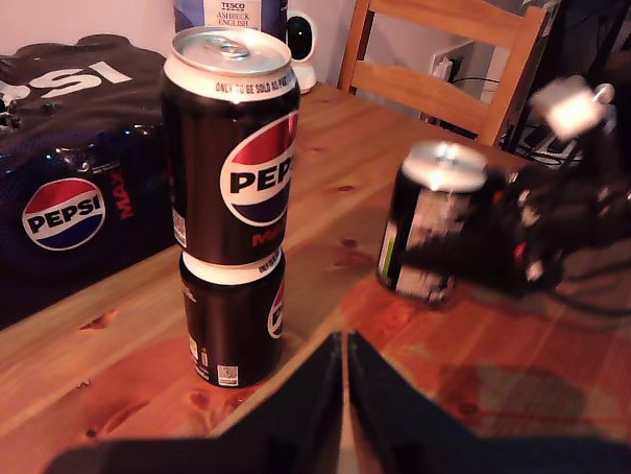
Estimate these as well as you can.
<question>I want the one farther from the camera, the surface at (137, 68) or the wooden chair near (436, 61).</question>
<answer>The wooden chair near (436, 61) is further.</answer>
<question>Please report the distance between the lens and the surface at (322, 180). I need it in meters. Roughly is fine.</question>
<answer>Depth: 0.58 meters.</answer>
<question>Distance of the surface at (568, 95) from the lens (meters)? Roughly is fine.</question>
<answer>I'd say 0.29 meters.</answer>
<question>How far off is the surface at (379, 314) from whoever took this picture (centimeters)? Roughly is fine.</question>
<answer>40 centimeters, roughly.</answer>
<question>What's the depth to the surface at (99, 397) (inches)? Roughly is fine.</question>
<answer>I'd estimate 13 inches.</answer>
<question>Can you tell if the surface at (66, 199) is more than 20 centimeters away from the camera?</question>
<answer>yes</answer>
